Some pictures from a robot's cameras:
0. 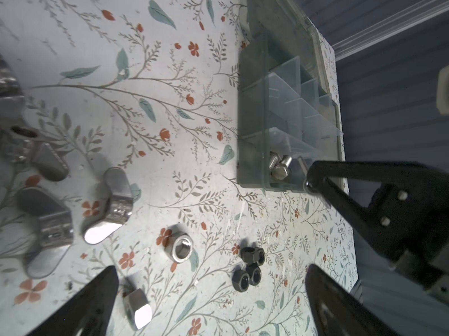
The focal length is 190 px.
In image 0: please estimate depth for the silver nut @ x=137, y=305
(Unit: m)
0.135 m
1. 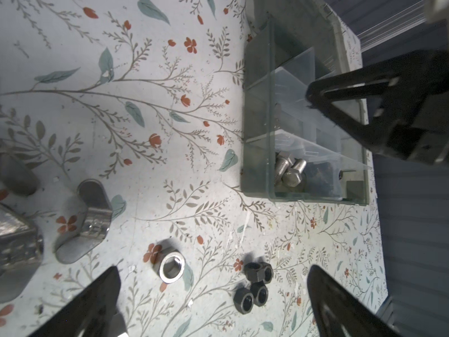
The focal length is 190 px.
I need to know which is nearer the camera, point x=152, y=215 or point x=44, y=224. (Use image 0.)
point x=44, y=224
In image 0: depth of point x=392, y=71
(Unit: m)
0.606 m
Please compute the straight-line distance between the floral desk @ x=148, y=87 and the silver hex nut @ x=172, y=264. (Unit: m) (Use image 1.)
0.151 m
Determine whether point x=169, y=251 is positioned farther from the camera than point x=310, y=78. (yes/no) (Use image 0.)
no
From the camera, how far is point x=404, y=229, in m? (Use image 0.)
0.146 m
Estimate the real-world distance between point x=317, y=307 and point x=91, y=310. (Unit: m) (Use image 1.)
0.095 m
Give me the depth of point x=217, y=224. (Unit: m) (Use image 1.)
0.207 m
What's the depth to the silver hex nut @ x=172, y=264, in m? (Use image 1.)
0.166 m
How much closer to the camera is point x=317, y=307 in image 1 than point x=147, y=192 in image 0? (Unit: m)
0.081 m
